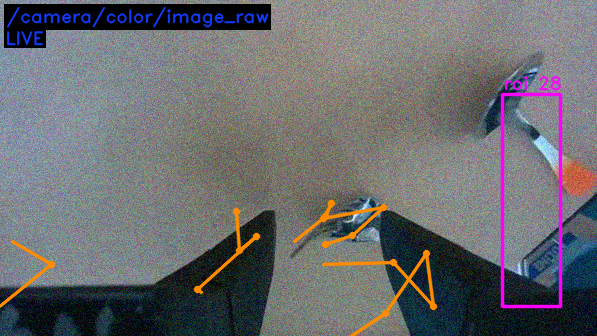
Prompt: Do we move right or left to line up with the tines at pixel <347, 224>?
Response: Right

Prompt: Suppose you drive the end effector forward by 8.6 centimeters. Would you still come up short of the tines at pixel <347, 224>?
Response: No

